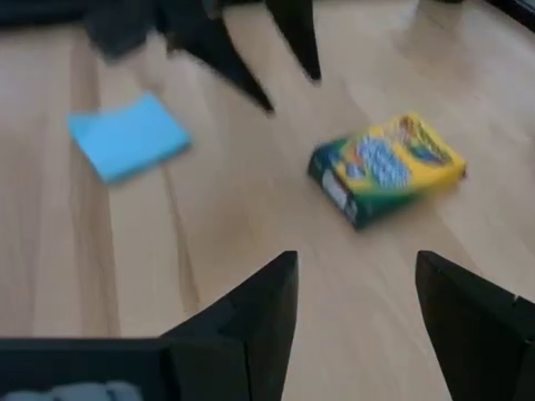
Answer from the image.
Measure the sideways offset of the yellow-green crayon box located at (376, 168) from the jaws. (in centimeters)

right by 3.0 centimeters

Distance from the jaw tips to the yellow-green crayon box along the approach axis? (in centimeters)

approx. 16.9 centimeters

